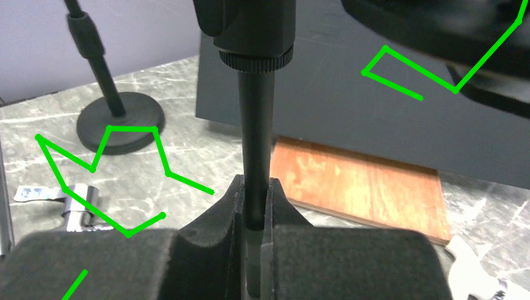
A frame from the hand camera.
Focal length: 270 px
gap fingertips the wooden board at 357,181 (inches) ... 8.7
